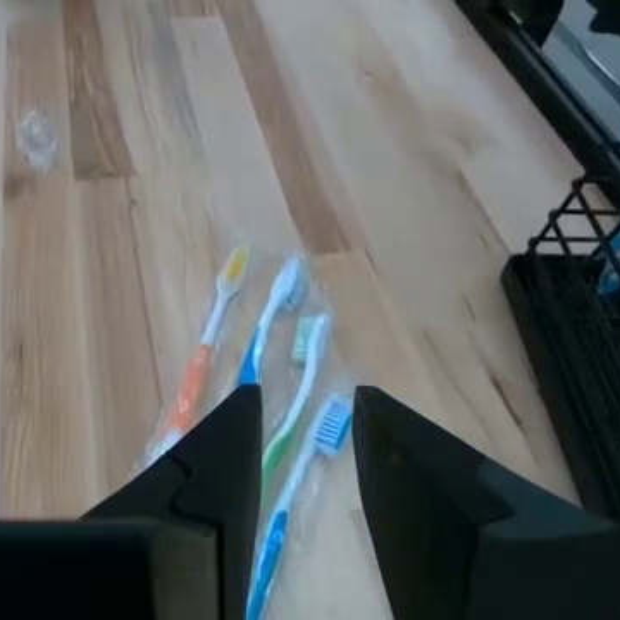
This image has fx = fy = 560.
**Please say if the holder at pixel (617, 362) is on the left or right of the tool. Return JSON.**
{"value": "right"}

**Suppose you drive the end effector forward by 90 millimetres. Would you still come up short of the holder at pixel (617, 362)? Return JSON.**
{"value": true}

